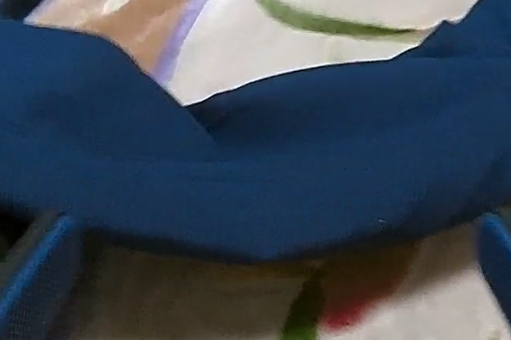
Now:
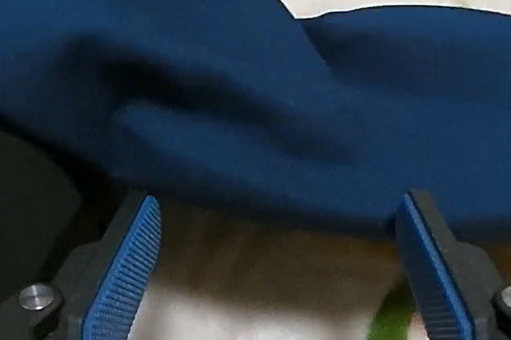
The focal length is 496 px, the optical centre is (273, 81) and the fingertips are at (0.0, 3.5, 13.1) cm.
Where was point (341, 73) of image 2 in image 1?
[227, 139]
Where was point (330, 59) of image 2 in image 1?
[213, 131]
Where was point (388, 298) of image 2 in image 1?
[293, 307]
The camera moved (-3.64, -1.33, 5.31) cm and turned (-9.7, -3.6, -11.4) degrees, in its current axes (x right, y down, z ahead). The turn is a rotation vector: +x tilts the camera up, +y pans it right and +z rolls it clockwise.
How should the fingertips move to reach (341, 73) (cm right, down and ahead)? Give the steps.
Same point in image 1: (227, 139)
Lens distortion: small
Without the rotation = (227, 139) rotated by (9.7, 3.6, 11.4) degrees = (256, 48)
Parallax in x = 256 - 341 = -85 px
Pixels from centre = 256 - 273 = -17 px
Depth = (focal length * move right - pixels from centre * move ahead) / parallax = (496 * (-3.64) - (-17) * 5.31) / (-85) = (-1805.44 - (-90.27)) / (-85) = -1715.17 / (-85) = 20.2 cm
Right of the camera = (x - centre x) * depth / focal length = (341 - 273) * 20.2 / 496 = 2.8 cm
Down from the camera = (y - centre y) * depth / focal length = (73 - 81) * 20.2 / 496 = -0.3 cm
From the fingertips = (right, down, depth) - fingertips = (2.8, -0.3, 20.2) - (0.0, 3.5, 13.1) = (2.8, -3.8, 7.1) cm
Would the fingertips close on that exact spot? no
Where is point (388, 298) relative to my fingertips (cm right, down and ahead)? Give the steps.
Same point in image 1: (293, 307)
Lens distortion: too large to triangulate
Depth ≈ 16.2 cm
Right of the camera ≈ 4.1 cm
Down from the camera ≈ 7.8 cm
From the fingertips = (right, down, depth) - fingertips = (4.1, 7.8, 16.2) - (0.0, 3.5, 13.1) = (4.1, 4.3, 3.1) cm
Would the fingertips close on that exact spot? no
